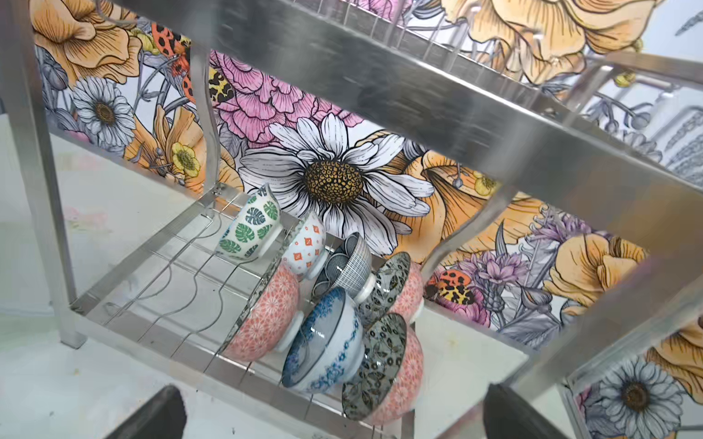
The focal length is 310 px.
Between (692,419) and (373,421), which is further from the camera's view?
(692,419)

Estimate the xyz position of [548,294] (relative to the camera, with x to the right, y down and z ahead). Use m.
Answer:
(0.354, 0.127, 0.573)

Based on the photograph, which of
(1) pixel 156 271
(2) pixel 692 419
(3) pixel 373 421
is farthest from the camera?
(2) pixel 692 419

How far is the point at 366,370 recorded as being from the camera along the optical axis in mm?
386

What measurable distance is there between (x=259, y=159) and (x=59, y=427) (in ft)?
1.346

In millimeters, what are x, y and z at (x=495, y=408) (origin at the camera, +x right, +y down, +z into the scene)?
(40, 50, 88)

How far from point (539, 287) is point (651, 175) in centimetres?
49.7

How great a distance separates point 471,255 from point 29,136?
577 mm

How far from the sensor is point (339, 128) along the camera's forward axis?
49.4 centimetres

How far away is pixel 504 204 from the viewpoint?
36.3cm

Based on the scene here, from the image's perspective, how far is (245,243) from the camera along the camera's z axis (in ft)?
1.304

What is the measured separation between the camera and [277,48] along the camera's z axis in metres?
0.139

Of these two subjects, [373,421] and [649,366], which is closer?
[373,421]

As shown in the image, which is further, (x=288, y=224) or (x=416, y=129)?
(x=288, y=224)

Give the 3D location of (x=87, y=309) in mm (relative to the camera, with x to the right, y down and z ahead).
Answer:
(-275, 87, 301)

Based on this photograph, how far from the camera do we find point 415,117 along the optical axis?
145 mm

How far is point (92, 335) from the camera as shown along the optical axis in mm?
287

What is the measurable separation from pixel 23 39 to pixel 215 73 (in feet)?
1.126

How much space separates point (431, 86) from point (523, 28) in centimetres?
35.8

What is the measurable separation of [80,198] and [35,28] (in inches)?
11.92

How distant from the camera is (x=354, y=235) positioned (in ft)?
1.546

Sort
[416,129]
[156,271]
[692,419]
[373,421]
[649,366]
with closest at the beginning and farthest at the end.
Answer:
[416,129]
[373,421]
[156,271]
[692,419]
[649,366]

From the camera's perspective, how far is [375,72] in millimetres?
138
